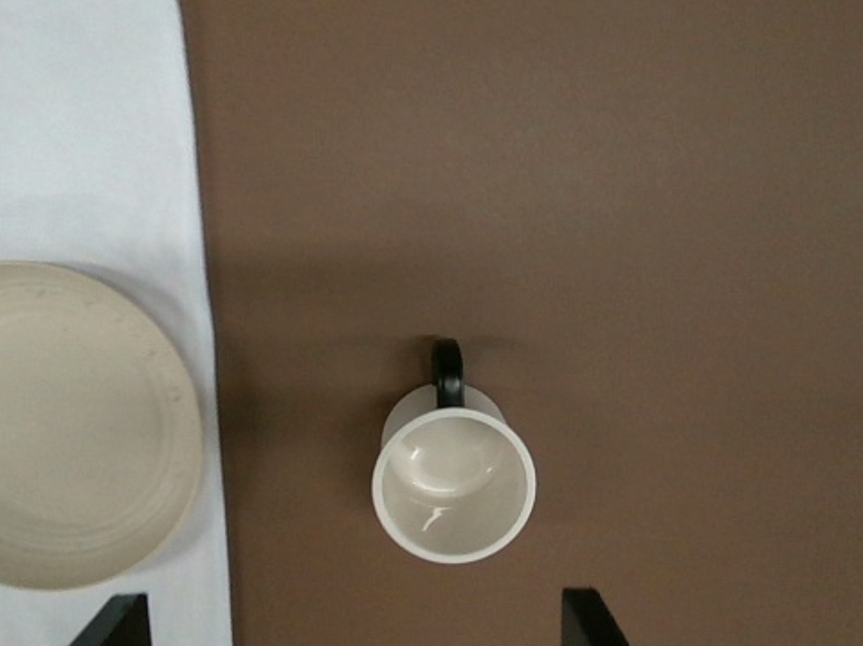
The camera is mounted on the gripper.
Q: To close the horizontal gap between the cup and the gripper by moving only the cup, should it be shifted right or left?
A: Left
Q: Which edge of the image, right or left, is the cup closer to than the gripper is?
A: Right
